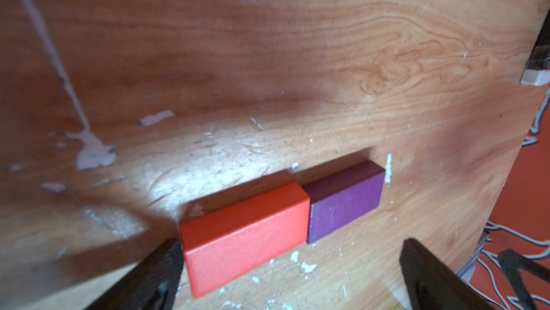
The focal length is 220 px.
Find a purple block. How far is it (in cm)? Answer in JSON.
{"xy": [345, 194], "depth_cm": 12.9}
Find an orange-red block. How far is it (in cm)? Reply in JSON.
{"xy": [243, 235], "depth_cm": 9.7}
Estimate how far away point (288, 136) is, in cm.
11.2
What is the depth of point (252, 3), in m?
0.082
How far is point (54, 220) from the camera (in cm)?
7.2
